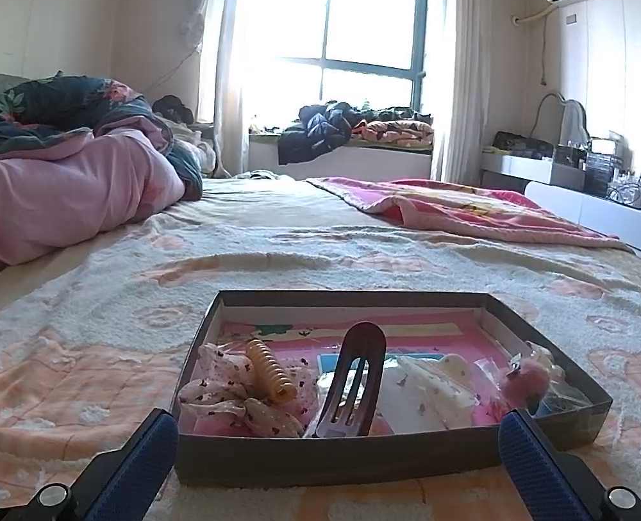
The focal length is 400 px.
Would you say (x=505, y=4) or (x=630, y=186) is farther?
(x=505, y=4)

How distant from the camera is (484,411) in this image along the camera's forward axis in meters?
0.265

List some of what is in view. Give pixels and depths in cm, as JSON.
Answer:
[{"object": "tray", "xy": [336, 464], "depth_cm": 19.3}]

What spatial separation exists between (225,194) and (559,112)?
8.553 feet

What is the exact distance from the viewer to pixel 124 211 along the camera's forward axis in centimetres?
78.7

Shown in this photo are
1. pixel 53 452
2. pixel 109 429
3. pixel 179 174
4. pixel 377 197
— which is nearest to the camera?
pixel 53 452

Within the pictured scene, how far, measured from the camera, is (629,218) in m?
1.488

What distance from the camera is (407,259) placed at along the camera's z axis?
65.0 cm

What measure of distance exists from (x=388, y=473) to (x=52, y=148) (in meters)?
0.796

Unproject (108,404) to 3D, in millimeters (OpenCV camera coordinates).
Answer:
(-166, 106, 260)

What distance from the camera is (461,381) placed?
0.860 ft

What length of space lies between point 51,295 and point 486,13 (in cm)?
332.9

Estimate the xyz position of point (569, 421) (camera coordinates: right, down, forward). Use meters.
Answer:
(0.165, 0.102, 0.208)

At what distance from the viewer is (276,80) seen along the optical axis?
307.9cm

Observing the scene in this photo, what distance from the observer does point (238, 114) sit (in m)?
2.534

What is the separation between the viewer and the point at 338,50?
10.397 feet

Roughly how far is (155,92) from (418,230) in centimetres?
248.9

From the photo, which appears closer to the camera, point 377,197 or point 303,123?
point 377,197
